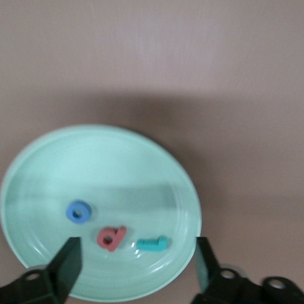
If you want to line up with the green plate located at (95, 163), is it a left or a right move?
Left.
How far is the green plate located at (95, 163) in front of your fingers, counting only the gripper's forward direction?
8.8 cm.
Vertical misalignment, gripper frame, to the green plate located at (95, 163): how much and which way?
4.4 cm up.
